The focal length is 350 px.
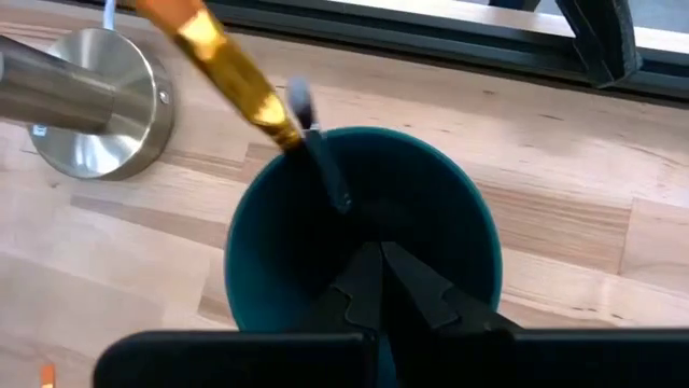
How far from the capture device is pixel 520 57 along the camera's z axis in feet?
0.635

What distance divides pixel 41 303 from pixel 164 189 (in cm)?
11.6

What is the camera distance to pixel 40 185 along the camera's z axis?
242mm

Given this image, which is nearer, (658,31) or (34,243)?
(658,31)

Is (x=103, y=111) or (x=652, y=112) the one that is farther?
(x=103, y=111)

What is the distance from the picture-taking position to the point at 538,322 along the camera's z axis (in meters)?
0.190

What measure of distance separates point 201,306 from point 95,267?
0.081m

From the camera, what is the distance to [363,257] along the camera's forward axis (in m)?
0.091

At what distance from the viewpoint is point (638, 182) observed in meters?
0.189

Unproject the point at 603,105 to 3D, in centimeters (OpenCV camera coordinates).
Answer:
(14.2, -5.0, 19.4)

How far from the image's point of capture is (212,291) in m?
0.217

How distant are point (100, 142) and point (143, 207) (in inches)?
1.87

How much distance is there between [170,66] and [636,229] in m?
0.302

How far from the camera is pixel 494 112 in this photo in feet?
0.667

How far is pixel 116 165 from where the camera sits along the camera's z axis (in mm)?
216

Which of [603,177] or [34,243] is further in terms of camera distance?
[34,243]

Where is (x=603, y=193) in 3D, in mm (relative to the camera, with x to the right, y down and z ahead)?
(139, 0, 191)

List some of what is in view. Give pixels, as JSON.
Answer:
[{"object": "dark cup", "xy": [366, 233]}]
